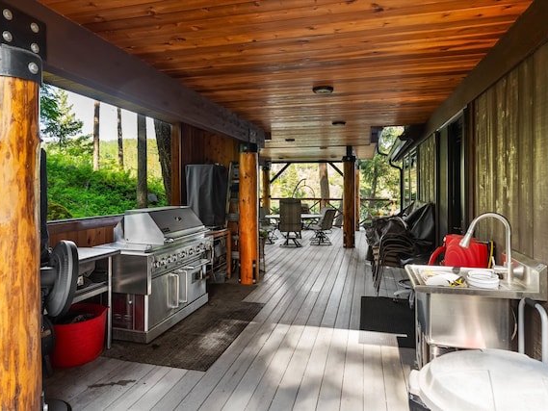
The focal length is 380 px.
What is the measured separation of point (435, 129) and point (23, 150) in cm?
459

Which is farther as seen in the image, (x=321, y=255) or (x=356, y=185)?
(x=356, y=185)

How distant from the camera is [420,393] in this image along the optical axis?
3.85 ft

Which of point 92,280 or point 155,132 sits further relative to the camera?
point 155,132

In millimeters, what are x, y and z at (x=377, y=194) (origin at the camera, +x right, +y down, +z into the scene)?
(5196, -537, 19412)

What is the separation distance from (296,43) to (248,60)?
45 cm

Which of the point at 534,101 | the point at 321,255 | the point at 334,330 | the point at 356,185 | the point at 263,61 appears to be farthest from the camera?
the point at 356,185

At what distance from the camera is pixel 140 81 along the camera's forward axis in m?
2.80

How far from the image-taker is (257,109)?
15.0 feet

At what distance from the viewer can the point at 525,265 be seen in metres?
2.17

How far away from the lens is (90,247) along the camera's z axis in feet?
11.4

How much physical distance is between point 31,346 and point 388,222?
431 centimetres

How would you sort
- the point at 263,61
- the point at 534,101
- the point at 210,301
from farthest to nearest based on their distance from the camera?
the point at 210,301, the point at 263,61, the point at 534,101

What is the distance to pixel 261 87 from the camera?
11.7ft

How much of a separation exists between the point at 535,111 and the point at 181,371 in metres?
2.81

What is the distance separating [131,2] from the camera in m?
1.96

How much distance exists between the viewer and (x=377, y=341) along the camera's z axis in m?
3.40

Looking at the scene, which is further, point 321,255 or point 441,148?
point 321,255

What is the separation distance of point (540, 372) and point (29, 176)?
83.4 inches

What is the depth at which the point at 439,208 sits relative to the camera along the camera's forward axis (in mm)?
4949

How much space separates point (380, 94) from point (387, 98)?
221mm

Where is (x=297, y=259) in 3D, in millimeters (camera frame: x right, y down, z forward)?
(445, 1044, 7401)

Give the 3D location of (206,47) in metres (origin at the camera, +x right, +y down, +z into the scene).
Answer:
(-0.46, -1.08, 2.59)
